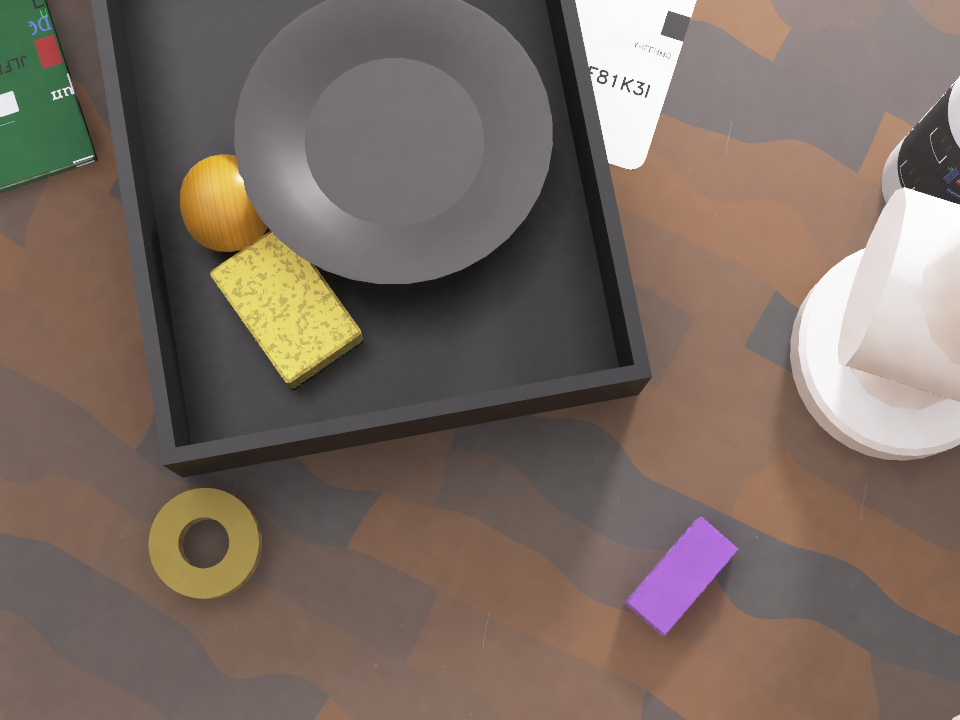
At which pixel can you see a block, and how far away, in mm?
[681,576], 1040 mm

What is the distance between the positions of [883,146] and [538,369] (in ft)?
0.914

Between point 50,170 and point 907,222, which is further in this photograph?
point 50,170

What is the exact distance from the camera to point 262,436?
996 millimetres

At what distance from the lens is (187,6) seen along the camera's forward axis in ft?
3.664

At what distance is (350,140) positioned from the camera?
1.059m

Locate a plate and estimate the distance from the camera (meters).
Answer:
(393, 137), 1.060 meters

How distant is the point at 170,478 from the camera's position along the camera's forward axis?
1067mm

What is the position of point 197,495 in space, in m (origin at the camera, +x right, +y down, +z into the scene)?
(-0.178, 0.086, 1.046)

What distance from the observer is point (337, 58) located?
1069 mm

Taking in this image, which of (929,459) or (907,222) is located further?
(929,459)

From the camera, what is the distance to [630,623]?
1.056 metres

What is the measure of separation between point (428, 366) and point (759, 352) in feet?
0.713

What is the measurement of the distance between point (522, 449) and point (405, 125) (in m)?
0.222

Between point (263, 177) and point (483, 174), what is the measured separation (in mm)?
139

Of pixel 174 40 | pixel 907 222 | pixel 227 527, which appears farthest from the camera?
pixel 174 40

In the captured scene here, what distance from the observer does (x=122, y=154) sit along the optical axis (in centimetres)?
102.4

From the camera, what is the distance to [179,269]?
3.564ft

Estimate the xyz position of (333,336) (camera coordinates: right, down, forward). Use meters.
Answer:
(-0.093, -0.015, 1.047)
